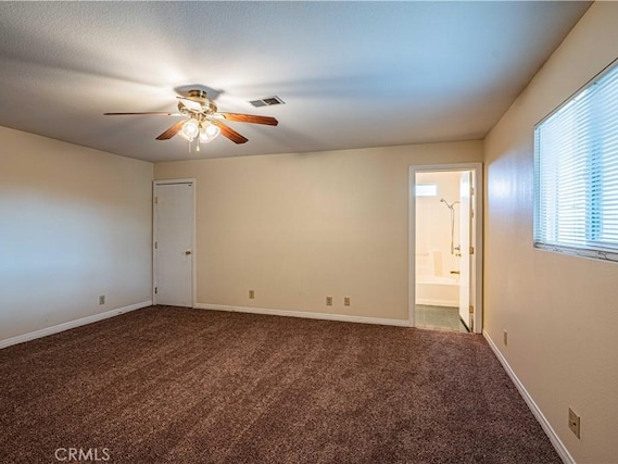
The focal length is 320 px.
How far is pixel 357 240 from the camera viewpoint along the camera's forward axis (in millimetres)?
4294

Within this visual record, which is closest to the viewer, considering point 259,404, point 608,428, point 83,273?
point 608,428

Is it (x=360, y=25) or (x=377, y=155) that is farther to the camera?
(x=377, y=155)

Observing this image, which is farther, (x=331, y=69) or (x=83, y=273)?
(x=83, y=273)

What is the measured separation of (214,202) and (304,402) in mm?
3468

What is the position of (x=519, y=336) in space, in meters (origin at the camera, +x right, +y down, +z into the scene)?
(1.66, 0.82, 2.48)

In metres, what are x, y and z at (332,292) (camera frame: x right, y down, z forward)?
(0.33, 0.85, 4.40)

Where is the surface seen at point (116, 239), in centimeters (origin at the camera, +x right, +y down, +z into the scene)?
(-283, 11, 463)

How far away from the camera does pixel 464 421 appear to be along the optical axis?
2087 mm

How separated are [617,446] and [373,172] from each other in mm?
3390

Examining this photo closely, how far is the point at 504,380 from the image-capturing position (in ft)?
8.60

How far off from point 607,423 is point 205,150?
4.58 metres

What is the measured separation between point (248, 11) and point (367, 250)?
322 centimetres

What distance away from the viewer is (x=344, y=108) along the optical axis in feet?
9.13

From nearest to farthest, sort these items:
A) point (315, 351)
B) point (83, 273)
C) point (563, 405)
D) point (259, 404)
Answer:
point (563, 405) < point (259, 404) < point (315, 351) < point (83, 273)

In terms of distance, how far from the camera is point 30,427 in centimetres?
201

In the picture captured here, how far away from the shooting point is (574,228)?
174cm

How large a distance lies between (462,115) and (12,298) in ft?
16.5

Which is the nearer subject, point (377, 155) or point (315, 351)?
point (315, 351)

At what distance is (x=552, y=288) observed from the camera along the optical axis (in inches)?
75.5

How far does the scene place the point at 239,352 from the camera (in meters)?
3.25

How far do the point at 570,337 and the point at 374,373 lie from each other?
5.03ft

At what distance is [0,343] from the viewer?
332cm
